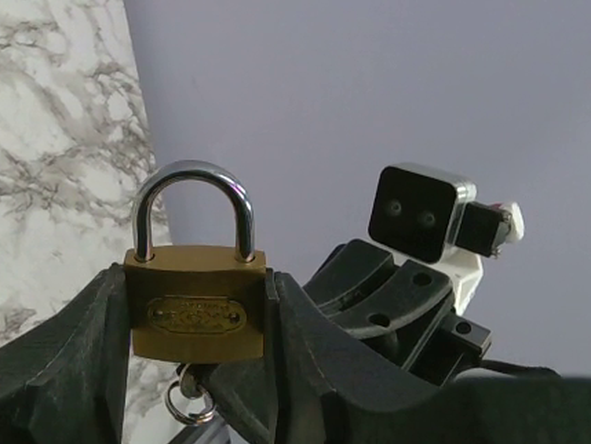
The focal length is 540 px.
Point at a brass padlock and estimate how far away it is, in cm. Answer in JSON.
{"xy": [196, 298], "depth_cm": 14.0}
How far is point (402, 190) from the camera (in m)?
0.265
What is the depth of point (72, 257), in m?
0.573
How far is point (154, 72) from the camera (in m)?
0.808
